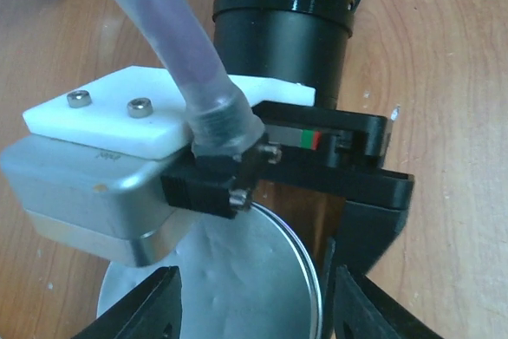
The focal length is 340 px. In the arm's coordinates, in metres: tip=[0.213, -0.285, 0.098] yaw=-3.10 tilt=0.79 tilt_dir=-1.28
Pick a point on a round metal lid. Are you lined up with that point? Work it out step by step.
Round metal lid: pixel (252, 293)
Going straight down, the gripper lands at: (273, 288)
Error right in the picture ~ -0.007 m
Error up in the picture ~ -0.002 m
Picture right, in the arm's axes = (cos(yaw), sin(yaw)) = (cos(-3.10), sin(-3.10)) = (-0.999, -0.042)
Picture up, in the arm's axes = (-sin(yaw), cos(yaw)) = (0.042, -0.999)
Move = error right * picture right + error up * picture up = -0.007 * (-0.999, -0.042) + (-0.002) * (0.042, -0.999) = (0.007, 0.002) m
Target = tip + move = (0.213, -0.285) + (0.007, 0.002) = (0.220, -0.283) m
Length of the move = sqrt(0.007**2 + 0.002**2) = 0.007 m
Lined up (within 0.02 m)? 0.007 < 0.02, so yes
